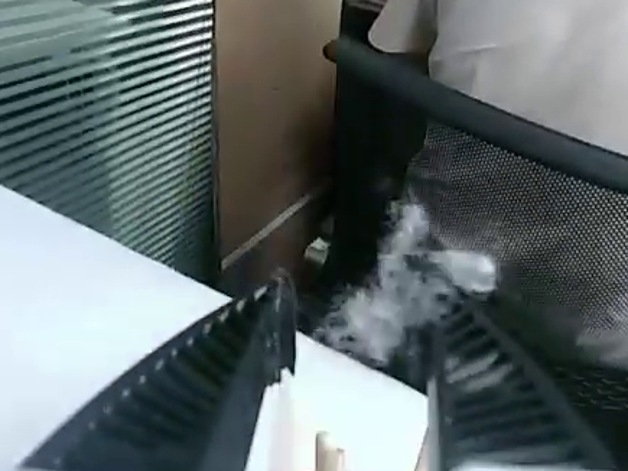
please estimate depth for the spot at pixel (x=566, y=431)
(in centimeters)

9.0 centimeters

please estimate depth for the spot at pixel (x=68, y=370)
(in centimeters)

43.4 centimeters

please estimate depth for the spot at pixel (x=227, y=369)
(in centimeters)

10.6 centimeters

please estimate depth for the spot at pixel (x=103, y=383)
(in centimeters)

43.0 centimeters

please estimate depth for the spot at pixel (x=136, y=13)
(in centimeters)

101.8 centimeters

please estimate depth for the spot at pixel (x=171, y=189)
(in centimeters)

122.6 centimeters

